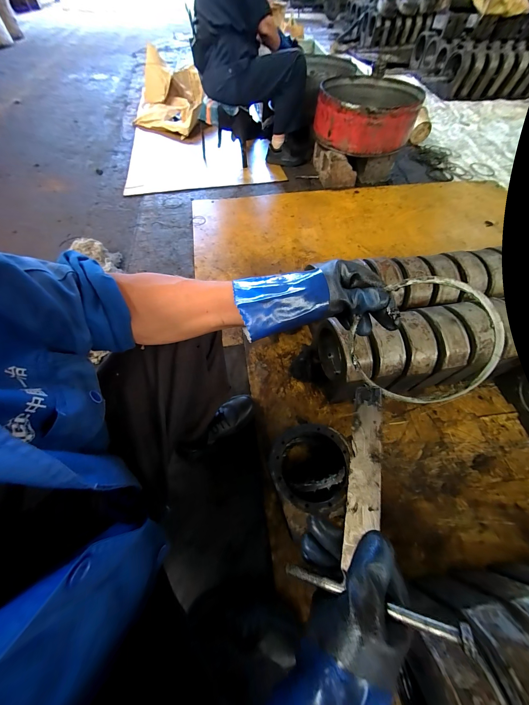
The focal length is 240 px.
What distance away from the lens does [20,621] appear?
0.456 ft

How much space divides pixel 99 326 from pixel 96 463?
16.3 cm

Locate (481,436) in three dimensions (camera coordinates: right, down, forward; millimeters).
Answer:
(722, 278, 800)

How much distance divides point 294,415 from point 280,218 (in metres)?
1.17

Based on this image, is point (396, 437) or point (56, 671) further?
point (396, 437)

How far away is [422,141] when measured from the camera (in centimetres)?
200.1

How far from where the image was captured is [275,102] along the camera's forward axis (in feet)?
5.03

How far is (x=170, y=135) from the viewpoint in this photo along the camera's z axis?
2.08m

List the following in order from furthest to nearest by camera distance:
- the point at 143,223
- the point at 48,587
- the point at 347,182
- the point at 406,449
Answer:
the point at 347,182, the point at 143,223, the point at 406,449, the point at 48,587

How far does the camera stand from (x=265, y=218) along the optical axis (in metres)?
1.41

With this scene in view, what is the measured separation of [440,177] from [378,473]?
238.6 cm

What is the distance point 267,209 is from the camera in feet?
4.77

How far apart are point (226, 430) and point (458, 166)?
2608mm

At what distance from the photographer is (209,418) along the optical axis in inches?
25.54

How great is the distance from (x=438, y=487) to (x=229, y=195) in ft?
5.99

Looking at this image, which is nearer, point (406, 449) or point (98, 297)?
point (98, 297)

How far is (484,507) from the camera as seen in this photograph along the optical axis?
2.279ft

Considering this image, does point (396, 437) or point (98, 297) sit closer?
point (98, 297)

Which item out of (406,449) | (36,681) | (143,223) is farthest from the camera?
(143,223)

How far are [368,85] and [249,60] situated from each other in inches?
32.63

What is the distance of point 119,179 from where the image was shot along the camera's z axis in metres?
1.73

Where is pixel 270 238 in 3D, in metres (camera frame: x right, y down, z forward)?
(0.032, -0.623, 1.315)

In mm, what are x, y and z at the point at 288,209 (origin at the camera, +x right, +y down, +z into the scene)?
(143, -872, 1467)
